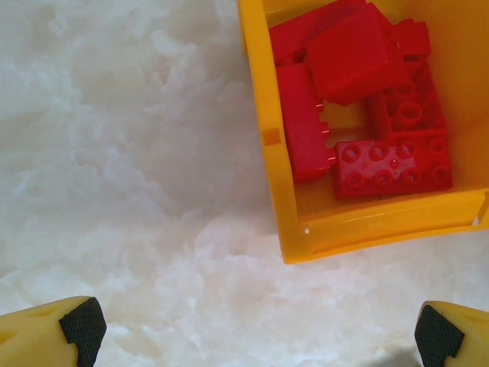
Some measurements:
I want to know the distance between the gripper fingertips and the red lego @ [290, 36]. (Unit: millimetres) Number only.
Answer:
160
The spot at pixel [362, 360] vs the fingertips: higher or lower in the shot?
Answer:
lower
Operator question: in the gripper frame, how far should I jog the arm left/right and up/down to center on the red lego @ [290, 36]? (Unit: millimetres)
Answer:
right: 19, then up: 75
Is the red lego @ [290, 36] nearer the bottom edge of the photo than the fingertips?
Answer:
no
